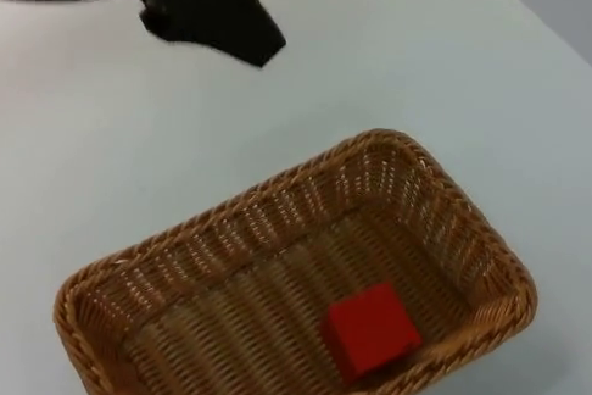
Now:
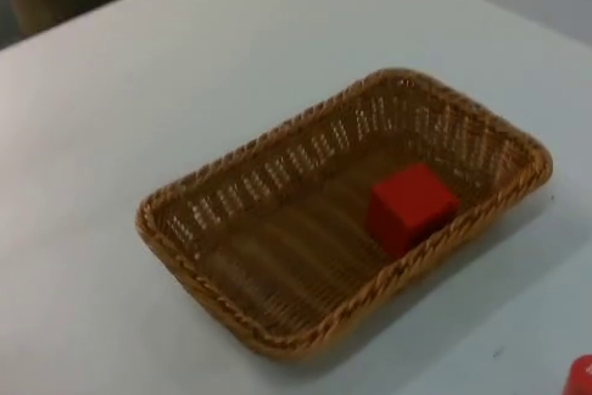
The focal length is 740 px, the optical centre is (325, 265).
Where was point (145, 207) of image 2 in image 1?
[67, 293]
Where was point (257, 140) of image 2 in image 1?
[212, 212]
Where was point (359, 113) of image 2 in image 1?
[340, 177]
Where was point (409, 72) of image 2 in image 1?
[402, 141]
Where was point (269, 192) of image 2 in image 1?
[221, 262]
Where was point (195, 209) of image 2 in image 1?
[130, 284]
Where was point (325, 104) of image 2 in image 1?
[300, 170]
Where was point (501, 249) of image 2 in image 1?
[462, 373]
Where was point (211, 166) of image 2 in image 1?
[154, 241]
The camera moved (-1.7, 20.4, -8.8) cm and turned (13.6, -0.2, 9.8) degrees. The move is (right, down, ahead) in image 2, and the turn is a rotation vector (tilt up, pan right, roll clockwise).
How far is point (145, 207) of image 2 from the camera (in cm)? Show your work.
Match in image 1: (67, 293)
Lens distortion: small
With the camera's turn undone = (67, 293) rotated by (-13.6, 0.2, -9.8) degrees = (83, 519)
Disparity in y = 519 − 207 = 312 px
Pixels from centre = 519 − 265 = 254 px
Depth = (focal length × move down − pixels from centre × move ahead) ÷ disparity = (740 × 20.4 − 254 × (-8.8)) ÷ 312 = (15096 − (-2235.2)) ÷ 312 = 17331.2 ÷ 312 = 55.5 cm
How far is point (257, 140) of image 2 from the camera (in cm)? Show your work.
Match in image 1: (212, 212)
Lens distortion: small
With the camera's turn undone = (212, 212) rotated by (-13.6, 0.2, -9.8) degrees = (221, 408)
Disparity in y = 408 − 140 = 268 px
Pixels from centre = 408 − 265 = 143 px
Depth = (focal length × move down − pixels from centre × move ahead) ÷ disparity = (740 × 20.4 − 143 × (-8.8)) ÷ 268 = (15096 − (-1258.4)) ÷ 268 = 16354.4 ÷ 268 = 61.0 cm
